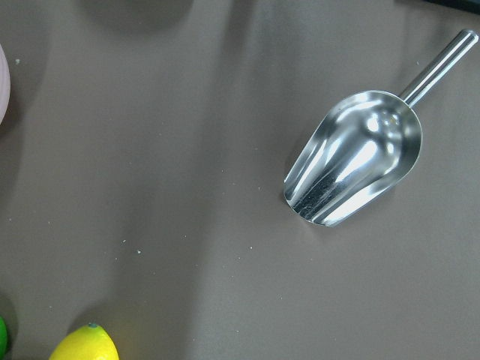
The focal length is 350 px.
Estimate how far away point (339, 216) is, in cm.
35.1
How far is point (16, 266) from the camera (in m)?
0.360
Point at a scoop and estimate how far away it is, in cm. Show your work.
Pixel: (362, 149)
Edge pixels: (364, 92), (413, 165)
Apparent size = sqrt((413 - 364)^2 + (165 - 92)^2) = 88 px
Physical size ≈ 8.7 cm
Depth = focal length * physical size / apparent size = 350 * 8.7 / 88 = 34.6 cm
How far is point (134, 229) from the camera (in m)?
0.365
